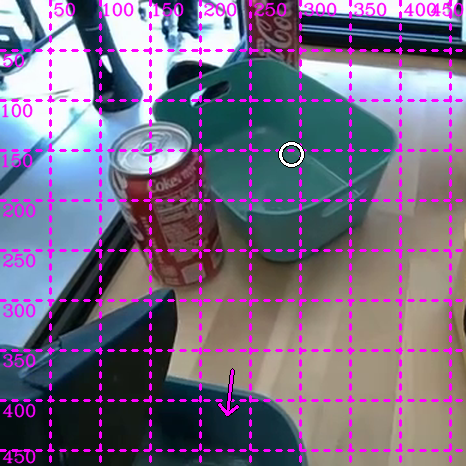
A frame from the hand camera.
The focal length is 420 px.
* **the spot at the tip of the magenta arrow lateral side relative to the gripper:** Left
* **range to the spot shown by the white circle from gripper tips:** 14.1 inches
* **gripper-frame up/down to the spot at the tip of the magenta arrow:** 4.4 inches down
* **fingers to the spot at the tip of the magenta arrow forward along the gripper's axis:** 3.3 inches
